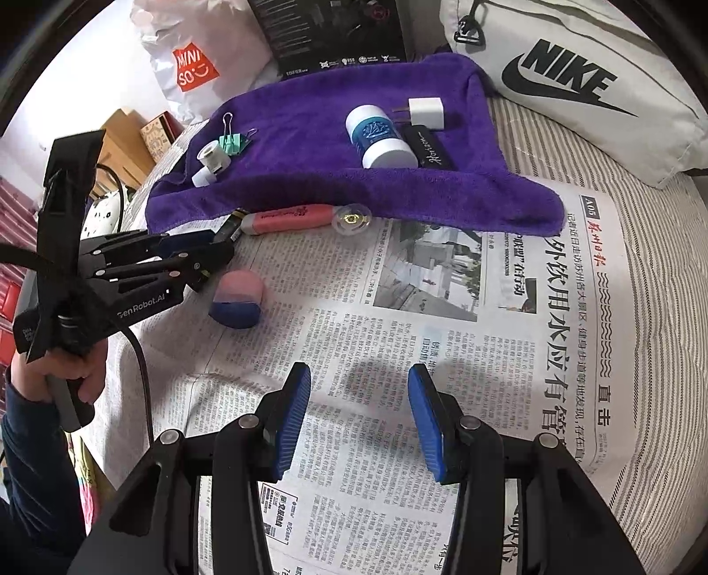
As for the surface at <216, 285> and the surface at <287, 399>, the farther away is the surface at <216, 285>.
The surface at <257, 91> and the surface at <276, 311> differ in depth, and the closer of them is the surface at <276, 311>.
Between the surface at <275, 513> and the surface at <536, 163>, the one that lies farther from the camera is the surface at <536, 163>.
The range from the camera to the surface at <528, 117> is 8 inches.
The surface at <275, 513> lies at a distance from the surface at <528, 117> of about 16 inches.
